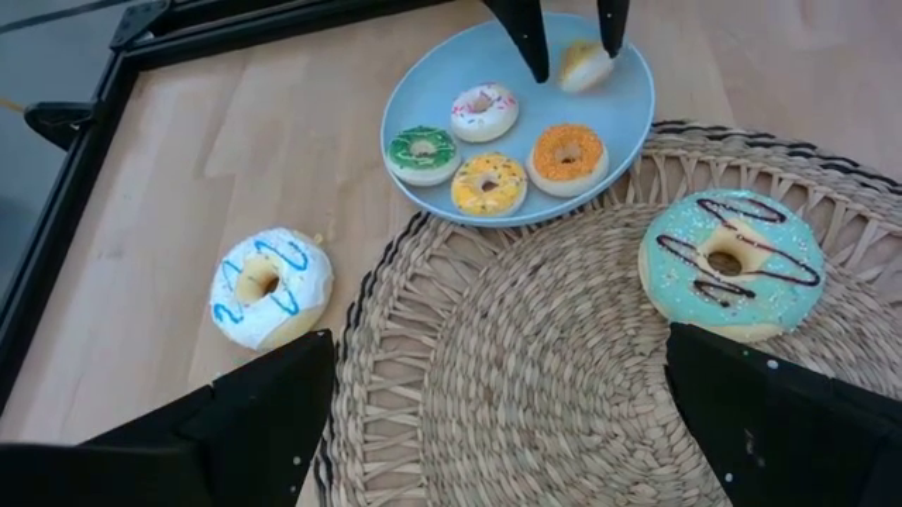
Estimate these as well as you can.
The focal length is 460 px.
Query: With scissors working down from the picture's top, which of the small yellow donut seen at 578,64 or the teal-iced donut seen at 726,261 do they reach first?
Result: the small yellow donut
Query: Which direction would be a mistaken instruction for sliding from the small yellow donut seen at 578,64 over to the teal-iced donut seen at 726,261 in this image, left or right?
Result: left
Query: Which side edge, left or right, would the teal-iced donut seen at 726,261 leave the frame through if it took the shortest horizontal path out?
Result: right
Query: With respect to the small yellow donut seen at 578,64, does a leftward slide of the gripper in the camera image move it toward it or away from it?
Result: away from it
Query: In top-left-origin pixel coordinates, would checking whether the y of the small yellow donut seen at 578,64 exceeds the y of the teal-iced donut seen at 726,261 return true?
Result: no
